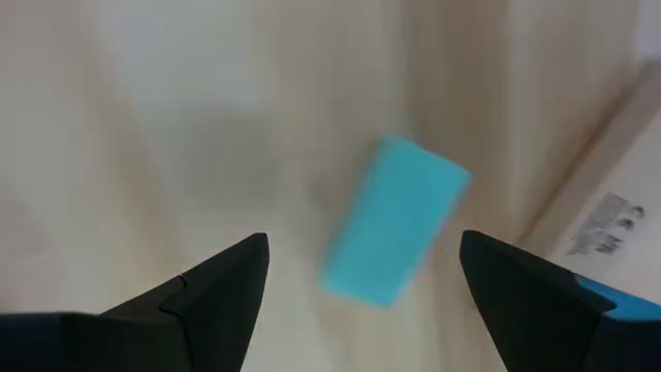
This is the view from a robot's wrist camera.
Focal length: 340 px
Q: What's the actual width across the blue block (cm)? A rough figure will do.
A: 3 cm.
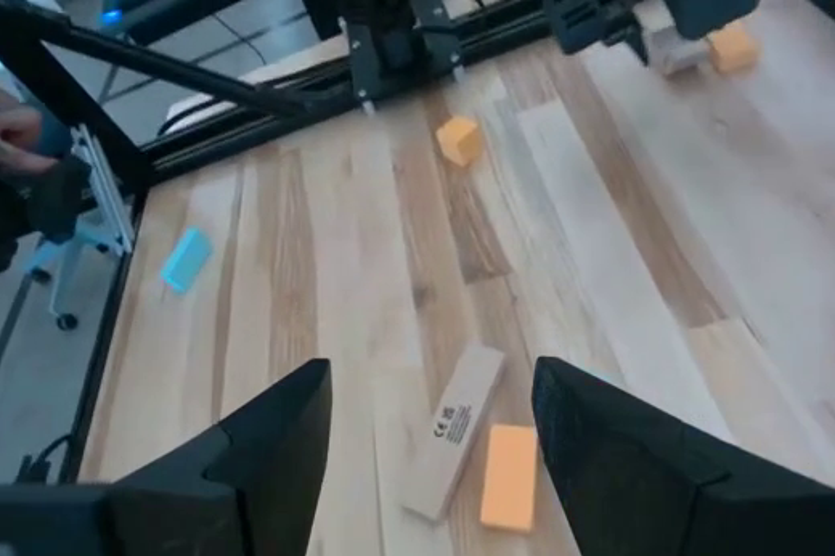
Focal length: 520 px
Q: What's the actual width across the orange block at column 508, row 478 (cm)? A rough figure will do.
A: 3 cm.
